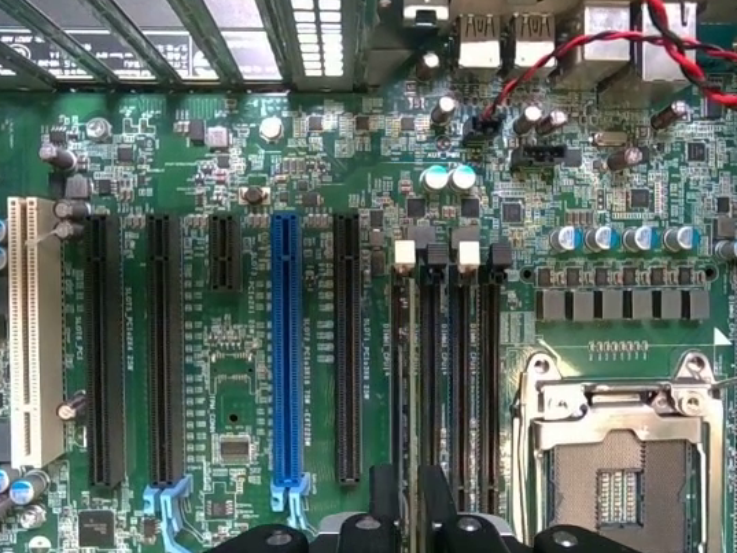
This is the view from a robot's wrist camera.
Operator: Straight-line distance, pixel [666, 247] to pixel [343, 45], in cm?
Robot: 13.2
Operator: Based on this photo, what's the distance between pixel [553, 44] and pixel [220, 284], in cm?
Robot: 13.4
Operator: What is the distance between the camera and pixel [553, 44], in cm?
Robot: 17.4
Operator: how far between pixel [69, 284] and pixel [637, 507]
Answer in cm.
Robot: 21.3
